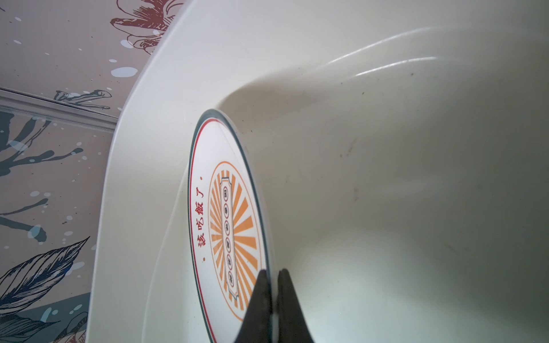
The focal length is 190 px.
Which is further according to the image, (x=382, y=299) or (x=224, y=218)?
(x=224, y=218)

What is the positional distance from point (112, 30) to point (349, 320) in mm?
474

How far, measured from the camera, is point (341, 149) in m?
0.124

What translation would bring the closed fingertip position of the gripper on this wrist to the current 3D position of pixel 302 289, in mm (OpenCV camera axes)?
(22, 29, 42)

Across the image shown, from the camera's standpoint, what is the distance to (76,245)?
529 millimetres

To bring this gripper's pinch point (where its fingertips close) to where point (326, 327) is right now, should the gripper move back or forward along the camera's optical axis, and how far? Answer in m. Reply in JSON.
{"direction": "forward", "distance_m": 0.028}

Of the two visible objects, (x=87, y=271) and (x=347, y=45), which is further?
(x=87, y=271)

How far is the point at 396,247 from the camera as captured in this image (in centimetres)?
10.3

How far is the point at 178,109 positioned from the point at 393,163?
187 mm

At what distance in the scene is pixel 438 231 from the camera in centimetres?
9.2

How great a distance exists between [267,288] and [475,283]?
89 mm

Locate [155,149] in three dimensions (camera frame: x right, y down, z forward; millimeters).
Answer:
(-131, -20, 214)

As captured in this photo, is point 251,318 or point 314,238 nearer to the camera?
point 251,318

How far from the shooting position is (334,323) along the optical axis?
0.120 meters

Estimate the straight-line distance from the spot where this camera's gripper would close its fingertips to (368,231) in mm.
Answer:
61

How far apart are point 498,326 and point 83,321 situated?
82.2 cm

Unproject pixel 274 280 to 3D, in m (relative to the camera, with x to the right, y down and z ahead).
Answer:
(0.000, 0.044, 0.082)

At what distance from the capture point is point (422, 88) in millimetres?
96

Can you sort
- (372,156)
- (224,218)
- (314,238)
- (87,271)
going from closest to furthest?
1. (372,156)
2. (314,238)
3. (224,218)
4. (87,271)

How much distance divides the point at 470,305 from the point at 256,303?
9.3cm

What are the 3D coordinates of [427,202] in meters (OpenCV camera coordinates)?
(0.076, 0.016, 0.095)

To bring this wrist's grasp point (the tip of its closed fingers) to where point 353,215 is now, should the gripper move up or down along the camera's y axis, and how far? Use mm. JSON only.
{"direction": "up", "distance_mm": 24}

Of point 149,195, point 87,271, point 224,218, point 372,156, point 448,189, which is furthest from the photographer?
point 87,271

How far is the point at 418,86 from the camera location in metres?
0.097

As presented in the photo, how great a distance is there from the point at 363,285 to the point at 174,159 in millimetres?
219

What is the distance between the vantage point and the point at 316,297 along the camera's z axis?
0.422 feet

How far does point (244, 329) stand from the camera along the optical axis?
0.061 m
